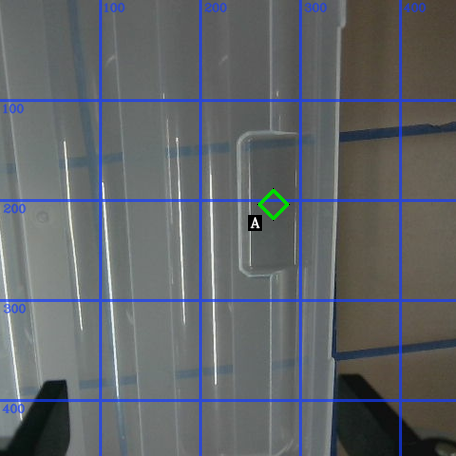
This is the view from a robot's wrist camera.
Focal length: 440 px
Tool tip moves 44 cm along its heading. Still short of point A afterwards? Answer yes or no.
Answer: no
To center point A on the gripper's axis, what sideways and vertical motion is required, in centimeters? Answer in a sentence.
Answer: The lateral and vertical move bringing the gripper in line with point A is 9.3 cm right and 5.3 cm up.
